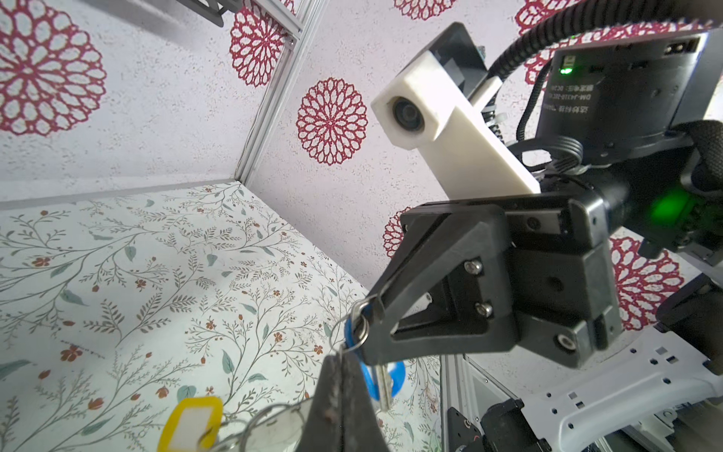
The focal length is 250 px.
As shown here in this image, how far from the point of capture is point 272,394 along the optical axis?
1.146ft

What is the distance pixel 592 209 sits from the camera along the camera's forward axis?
0.326ft

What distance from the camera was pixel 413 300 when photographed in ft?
0.38

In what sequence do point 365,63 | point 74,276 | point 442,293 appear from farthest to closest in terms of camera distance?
point 365,63, point 74,276, point 442,293

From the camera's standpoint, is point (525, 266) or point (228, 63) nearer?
point (525, 266)

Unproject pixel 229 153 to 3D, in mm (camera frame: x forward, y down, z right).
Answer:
(719, -188, -313)

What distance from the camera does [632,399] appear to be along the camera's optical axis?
29.5 centimetres

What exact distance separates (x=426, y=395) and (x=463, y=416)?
0.08 m

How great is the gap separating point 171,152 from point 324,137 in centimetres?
36.8

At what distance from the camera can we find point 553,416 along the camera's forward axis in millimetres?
332

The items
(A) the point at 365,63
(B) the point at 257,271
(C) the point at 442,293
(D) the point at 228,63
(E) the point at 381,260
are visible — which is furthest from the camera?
(E) the point at 381,260

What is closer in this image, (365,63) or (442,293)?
(442,293)

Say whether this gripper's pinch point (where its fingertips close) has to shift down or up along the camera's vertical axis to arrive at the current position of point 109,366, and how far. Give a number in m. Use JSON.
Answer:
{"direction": "down", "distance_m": 0.097}

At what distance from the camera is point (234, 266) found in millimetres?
489

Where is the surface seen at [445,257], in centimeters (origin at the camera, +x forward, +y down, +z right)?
(11.7, 1.4, 4.9)

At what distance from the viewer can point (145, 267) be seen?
38.8 cm

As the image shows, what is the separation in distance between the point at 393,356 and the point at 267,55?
2.342 feet

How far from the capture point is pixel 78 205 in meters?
0.41

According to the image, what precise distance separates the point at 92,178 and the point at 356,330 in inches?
23.09

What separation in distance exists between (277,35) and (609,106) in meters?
0.69

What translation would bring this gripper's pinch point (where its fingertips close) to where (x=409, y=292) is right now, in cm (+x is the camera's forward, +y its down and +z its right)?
(2.2, -2.1, 3.3)

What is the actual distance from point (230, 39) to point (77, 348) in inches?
21.72

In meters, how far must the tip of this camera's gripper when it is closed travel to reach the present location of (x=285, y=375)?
0.34

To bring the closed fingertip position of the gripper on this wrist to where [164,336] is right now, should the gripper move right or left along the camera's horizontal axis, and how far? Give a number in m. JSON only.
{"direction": "left", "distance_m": 0.228}

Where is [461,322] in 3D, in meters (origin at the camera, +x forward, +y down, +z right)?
(0.134, 0.049, 0.064)

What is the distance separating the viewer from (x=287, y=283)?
0.53 metres

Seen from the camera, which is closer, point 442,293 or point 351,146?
point 442,293
